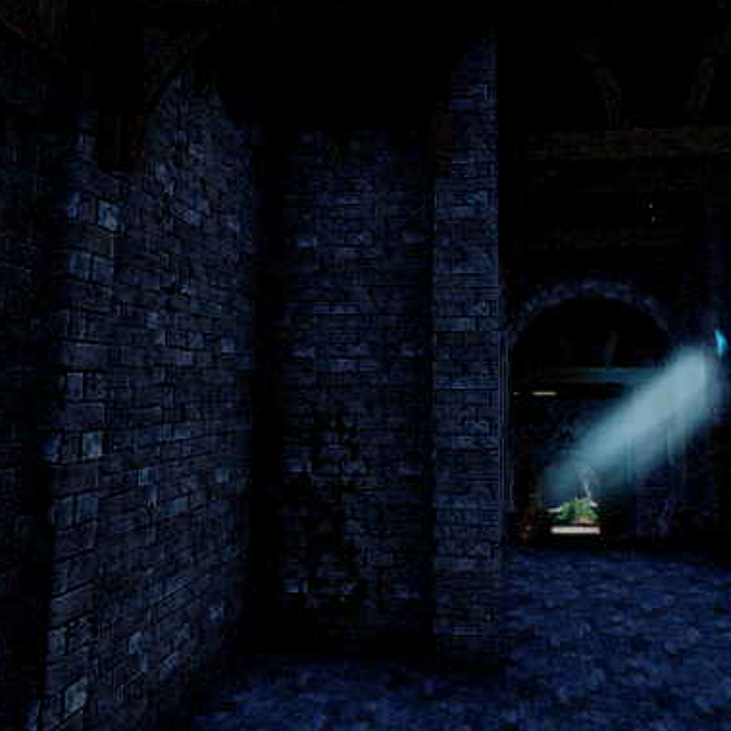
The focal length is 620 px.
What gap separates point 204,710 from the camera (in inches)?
281

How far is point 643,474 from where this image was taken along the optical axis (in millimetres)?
20984

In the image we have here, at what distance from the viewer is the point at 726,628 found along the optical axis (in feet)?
28.4

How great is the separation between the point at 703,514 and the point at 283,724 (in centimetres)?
1126

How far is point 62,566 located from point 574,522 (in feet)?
100

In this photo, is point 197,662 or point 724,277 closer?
point 197,662

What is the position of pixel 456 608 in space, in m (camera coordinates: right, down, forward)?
(1.16, 2.95, 7.75)

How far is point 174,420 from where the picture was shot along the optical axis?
22.1 feet

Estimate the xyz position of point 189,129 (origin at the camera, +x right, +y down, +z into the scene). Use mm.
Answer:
(-1905, -2620, 6853)

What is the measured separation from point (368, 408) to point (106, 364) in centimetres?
366

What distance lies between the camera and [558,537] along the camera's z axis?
13.3 metres

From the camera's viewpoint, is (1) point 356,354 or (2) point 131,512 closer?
(2) point 131,512

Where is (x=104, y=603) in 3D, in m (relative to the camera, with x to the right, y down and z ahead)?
(-2.20, 2.01, 5.80)

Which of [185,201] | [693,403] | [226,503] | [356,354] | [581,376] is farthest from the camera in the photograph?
[581,376]

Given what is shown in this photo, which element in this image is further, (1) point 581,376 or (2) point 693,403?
(1) point 581,376

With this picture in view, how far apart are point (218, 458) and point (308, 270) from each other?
2790mm

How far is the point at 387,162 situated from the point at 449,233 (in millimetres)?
1472

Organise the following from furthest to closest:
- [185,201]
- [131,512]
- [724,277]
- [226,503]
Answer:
[724,277], [226,503], [185,201], [131,512]

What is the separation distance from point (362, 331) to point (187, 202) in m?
2.81

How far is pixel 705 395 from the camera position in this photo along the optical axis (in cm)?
1409

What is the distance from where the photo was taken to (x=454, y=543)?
25.5 ft

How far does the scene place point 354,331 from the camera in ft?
27.8

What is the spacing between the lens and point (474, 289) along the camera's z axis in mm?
7813
